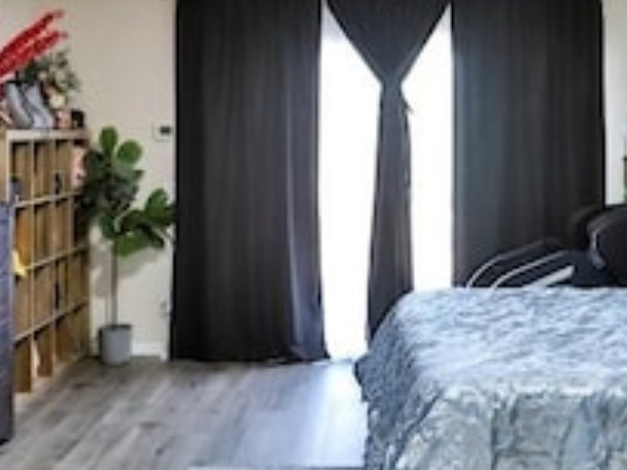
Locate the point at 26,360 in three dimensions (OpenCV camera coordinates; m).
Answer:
(-1.43, 0.62, 5.31)

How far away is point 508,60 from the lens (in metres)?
5.82

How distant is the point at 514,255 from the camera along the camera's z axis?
17.6 ft

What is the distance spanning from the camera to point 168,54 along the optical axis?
237 inches

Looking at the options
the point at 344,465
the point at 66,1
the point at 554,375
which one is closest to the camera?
the point at 554,375

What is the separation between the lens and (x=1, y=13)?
5.70m

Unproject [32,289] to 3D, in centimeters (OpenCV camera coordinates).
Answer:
(-142, 27, 539)

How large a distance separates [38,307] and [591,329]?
10.4 ft

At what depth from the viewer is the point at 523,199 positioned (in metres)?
5.87

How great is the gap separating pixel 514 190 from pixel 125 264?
7.75 ft

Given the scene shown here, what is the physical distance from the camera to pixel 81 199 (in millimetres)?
6001

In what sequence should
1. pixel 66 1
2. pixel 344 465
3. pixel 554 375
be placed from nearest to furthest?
pixel 554 375, pixel 344 465, pixel 66 1

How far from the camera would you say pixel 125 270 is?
6182 mm

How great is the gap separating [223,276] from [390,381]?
276 cm

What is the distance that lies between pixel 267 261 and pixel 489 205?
4.44 ft

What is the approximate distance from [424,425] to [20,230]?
3.19 meters

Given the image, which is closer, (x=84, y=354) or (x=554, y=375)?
(x=554, y=375)

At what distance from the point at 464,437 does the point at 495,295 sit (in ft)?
4.95

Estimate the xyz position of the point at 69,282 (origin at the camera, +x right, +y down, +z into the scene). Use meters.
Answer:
(-1.37, 0.26, 5.94)

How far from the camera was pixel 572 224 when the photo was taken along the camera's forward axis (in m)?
5.61

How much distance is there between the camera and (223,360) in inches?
237

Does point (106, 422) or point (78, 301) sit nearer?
point (106, 422)

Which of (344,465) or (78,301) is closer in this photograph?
(344,465)
